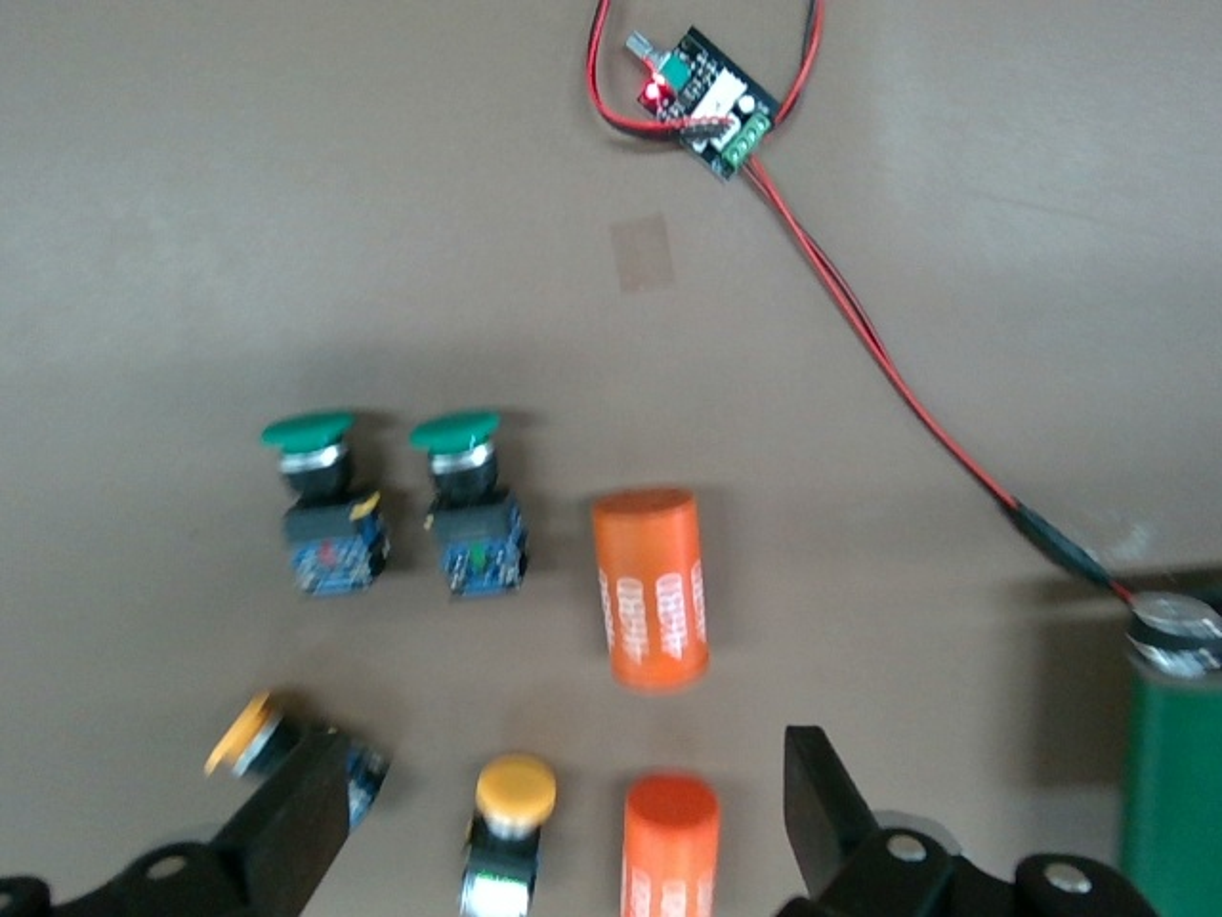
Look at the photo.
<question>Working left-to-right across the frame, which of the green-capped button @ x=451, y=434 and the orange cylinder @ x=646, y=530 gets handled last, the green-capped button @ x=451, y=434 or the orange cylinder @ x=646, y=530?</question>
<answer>the orange cylinder</answer>
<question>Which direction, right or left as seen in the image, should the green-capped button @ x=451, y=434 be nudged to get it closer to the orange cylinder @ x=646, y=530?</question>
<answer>right</answer>
